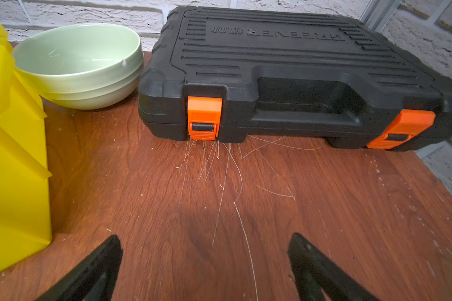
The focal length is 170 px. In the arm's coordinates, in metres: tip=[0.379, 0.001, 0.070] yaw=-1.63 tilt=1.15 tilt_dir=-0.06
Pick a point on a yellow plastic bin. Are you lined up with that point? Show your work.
Yellow plastic bin: at (12, 226)
Where the gripper would land if lowered straight down: (201, 261)
Offset right in the image ≈ -0.126 m
Offset up in the image ≈ 0.013 m
Image right, in the arm's axes = (cos(yaw), sin(yaw)) = (cos(-1.63), sin(-1.63)) = (-0.059, -0.998)
Image up, in the arm's axes = (-sin(yaw), cos(yaw)) = (0.998, -0.059)
Move = offset right × image right + offset up × image up = -0.126 × (-0.059, -0.998) + 0.013 × (0.998, -0.059) = (0.020, 0.125) m
New position = tip + move = (0.379, 0.001) + (0.020, 0.125) = (0.399, 0.126) m
Length of the move = √(0.020² + 0.125²) = 0.127 m
Lined up (within 0.02 m)? 0.127 ≥ 0.02, so no
